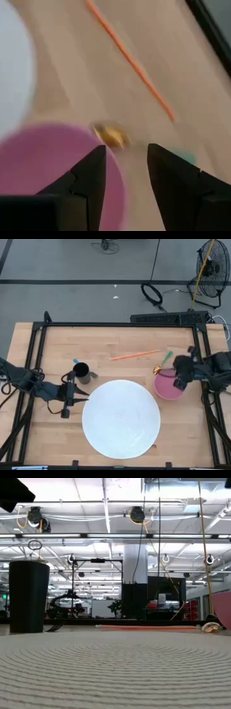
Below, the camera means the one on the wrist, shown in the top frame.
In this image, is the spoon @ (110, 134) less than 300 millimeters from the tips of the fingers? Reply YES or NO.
YES
